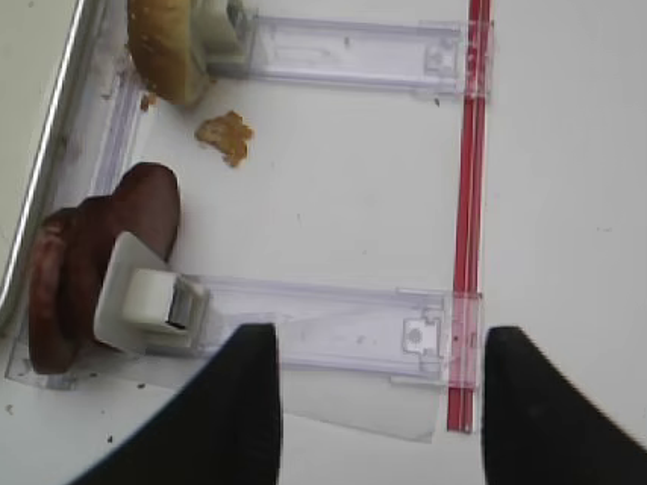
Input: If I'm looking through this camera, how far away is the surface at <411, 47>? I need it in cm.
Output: 34.8 cm
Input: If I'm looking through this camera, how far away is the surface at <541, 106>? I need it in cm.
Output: 33.4 cm
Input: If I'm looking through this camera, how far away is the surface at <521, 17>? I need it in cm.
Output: 34.7 cm
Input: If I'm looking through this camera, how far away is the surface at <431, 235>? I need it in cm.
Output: 32.3 cm
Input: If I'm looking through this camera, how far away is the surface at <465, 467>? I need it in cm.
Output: 29.6 cm
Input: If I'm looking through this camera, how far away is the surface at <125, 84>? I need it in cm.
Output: 35.7 cm
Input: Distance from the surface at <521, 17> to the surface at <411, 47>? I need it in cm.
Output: 5.7 cm
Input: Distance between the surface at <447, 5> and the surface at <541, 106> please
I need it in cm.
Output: 7.0 cm
